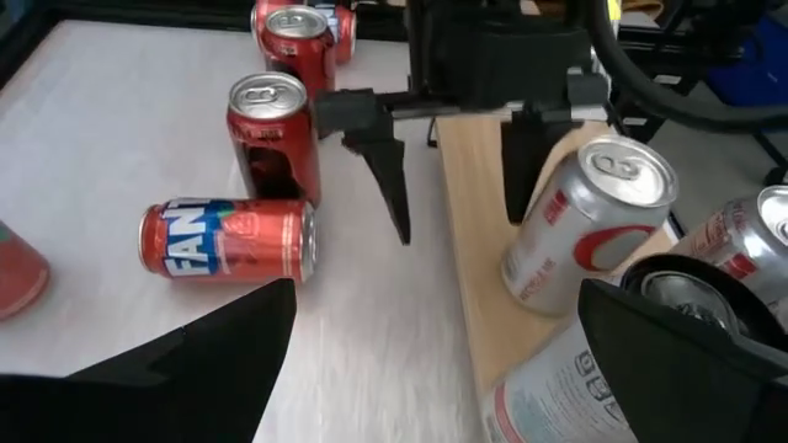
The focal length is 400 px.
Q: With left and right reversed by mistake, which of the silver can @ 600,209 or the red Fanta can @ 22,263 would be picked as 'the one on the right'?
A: the red Fanta can
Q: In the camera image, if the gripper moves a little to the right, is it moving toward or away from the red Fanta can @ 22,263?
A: away from
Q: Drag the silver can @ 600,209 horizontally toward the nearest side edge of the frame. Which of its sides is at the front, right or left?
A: right
